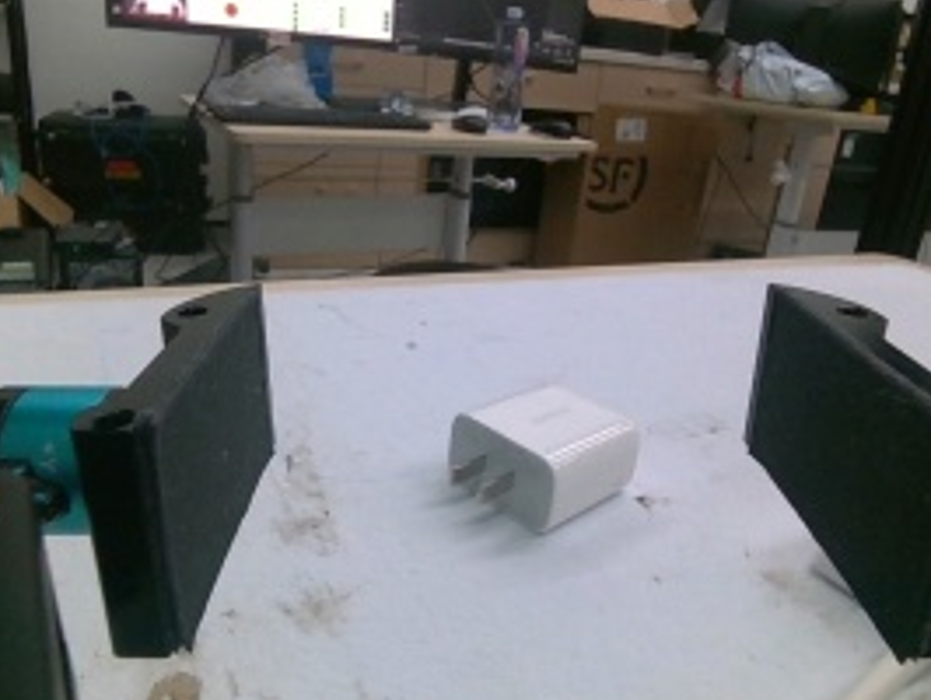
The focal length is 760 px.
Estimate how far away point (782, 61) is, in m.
2.267
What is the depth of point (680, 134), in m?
2.739
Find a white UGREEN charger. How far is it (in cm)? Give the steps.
Location: (544, 449)
Endpoints: (458, 414), (615, 492)
Span in pixels = sqrt((615 - 458)^2 + (492 - 414)^2) = 175 px
Actual span ≈ 6.1 cm
Distance = focal length * actual span / span in pixels = 760 * 6.1 / 175 = 26.5 cm
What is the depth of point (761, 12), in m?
2.638
